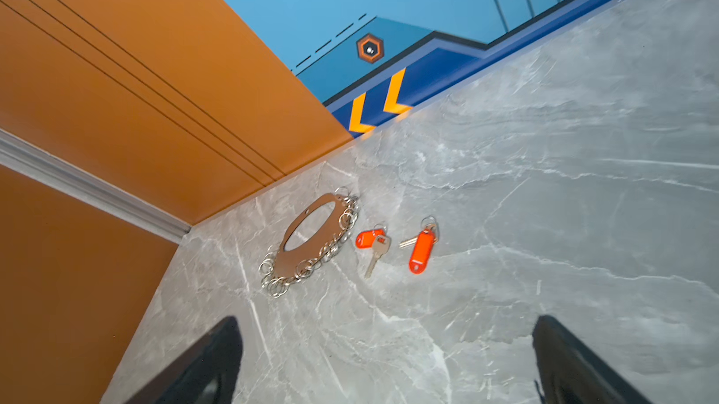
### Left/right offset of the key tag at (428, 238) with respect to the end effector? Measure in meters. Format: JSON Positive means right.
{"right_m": 0.050}

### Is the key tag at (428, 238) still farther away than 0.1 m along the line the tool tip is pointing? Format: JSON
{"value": true}

